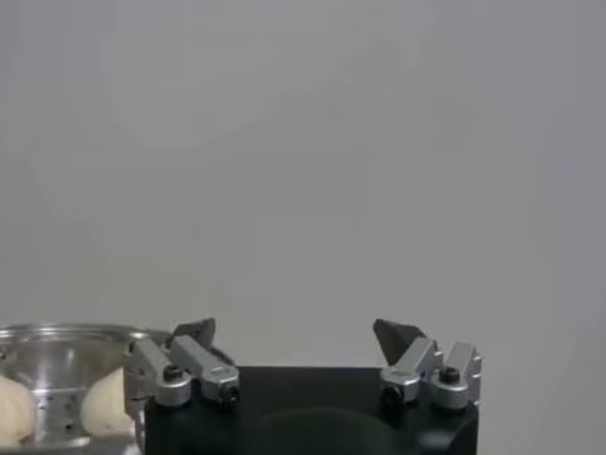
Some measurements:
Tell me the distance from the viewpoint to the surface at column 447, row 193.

52.3 cm

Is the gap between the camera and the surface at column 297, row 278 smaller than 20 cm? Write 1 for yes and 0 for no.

0

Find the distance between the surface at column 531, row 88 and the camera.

52.2 cm

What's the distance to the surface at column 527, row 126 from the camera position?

51.8 cm

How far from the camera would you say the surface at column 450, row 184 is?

52.4 cm

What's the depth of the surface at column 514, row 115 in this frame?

52.1 cm

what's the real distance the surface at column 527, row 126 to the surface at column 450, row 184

11.1 cm

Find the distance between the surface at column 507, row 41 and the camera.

53.3 cm

